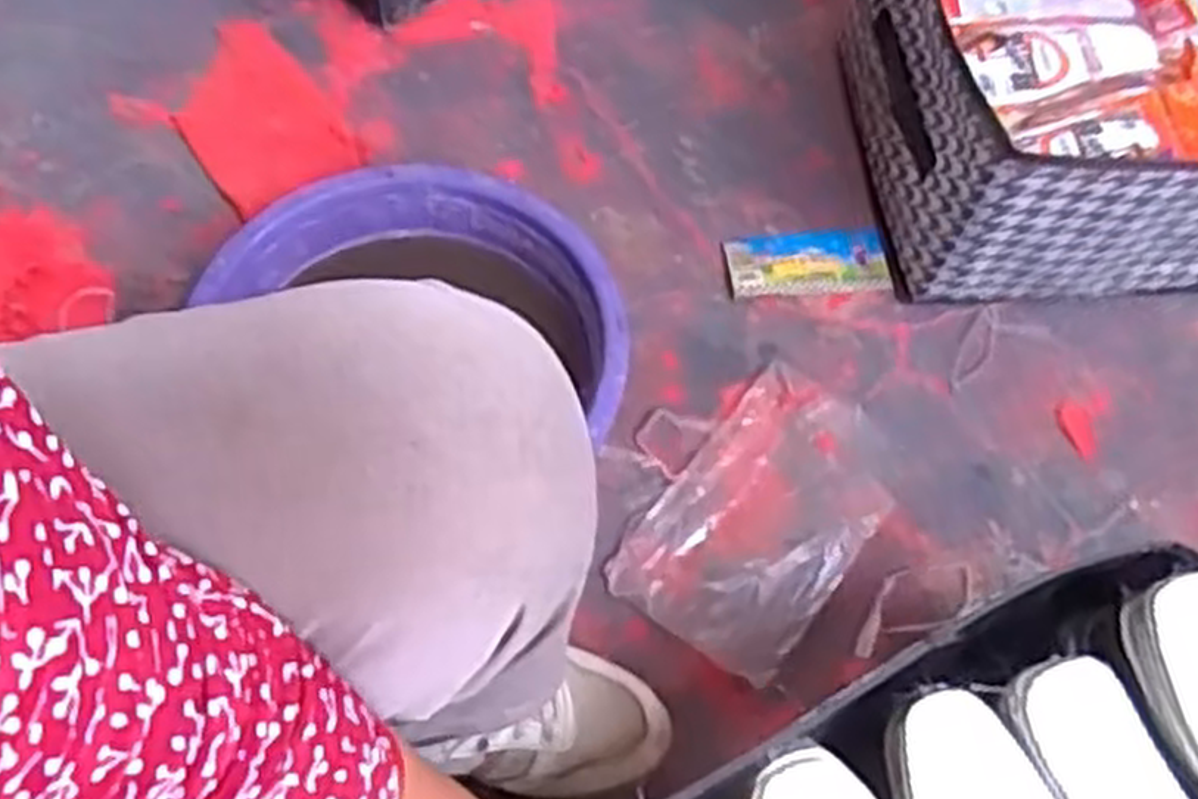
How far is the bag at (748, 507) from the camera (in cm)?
81.0
